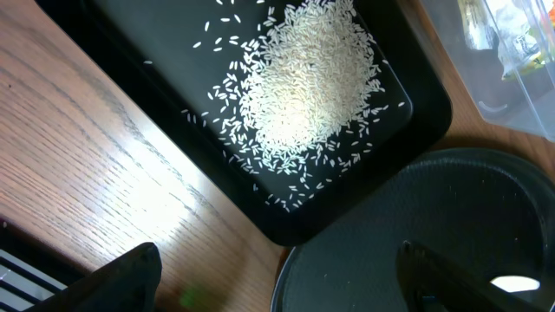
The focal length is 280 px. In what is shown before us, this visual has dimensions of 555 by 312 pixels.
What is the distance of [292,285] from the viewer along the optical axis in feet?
1.009

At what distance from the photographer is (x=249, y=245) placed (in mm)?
290

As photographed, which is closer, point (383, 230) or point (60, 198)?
point (60, 198)

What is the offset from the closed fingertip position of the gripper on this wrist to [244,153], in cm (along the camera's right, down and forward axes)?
(-3.2, -3.6, 16.2)

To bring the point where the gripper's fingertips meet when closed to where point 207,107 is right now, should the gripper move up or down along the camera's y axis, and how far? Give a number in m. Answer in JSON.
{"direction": "up", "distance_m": 0.076}

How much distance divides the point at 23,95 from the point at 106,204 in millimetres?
107

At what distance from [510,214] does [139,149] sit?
0.402m

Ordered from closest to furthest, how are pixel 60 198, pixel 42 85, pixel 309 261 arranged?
pixel 42 85 < pixel 60 198 < pixel 309 261

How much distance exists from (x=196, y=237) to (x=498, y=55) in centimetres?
31.3

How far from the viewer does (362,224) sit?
0.296 m

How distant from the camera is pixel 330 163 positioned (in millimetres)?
272

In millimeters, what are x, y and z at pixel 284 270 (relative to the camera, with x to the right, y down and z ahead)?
(3, 121, 297)

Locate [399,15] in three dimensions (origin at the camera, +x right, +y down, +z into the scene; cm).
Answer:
(9.7, -11.6, 22.9)

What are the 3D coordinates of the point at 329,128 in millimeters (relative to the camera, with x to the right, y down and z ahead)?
(44, -26, 262)

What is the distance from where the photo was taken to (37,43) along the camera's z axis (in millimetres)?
209

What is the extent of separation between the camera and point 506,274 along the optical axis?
1.143ft

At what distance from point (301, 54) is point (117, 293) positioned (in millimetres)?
215

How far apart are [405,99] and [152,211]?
0.259 metres

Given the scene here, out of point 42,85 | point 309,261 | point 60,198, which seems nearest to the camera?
point 42,85

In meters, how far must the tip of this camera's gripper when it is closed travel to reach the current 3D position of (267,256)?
0.214

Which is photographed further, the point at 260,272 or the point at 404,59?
the point at 260,272

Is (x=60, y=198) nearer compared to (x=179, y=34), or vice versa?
(x=179, y=34)

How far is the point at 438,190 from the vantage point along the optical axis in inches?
11.70

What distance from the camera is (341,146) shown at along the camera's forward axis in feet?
0.882

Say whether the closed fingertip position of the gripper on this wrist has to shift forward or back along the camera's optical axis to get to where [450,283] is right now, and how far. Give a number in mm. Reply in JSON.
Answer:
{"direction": "back", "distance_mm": 27}

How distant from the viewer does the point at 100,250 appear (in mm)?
266

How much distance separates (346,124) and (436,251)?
0.192 m
